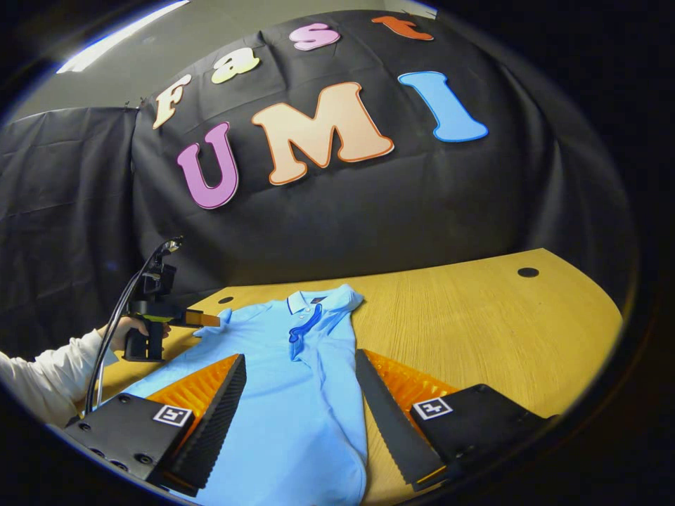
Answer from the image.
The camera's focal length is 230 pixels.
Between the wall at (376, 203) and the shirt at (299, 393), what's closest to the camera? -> The shirt
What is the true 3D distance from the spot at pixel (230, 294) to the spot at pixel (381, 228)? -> 53.0cm
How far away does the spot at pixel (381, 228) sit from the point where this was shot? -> 59.0cm
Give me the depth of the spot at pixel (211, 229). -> 69.1cm
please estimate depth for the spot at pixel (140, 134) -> 62.5cm
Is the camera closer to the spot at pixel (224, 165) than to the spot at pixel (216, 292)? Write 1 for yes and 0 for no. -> 1
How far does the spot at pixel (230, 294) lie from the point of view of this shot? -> 67.5cm
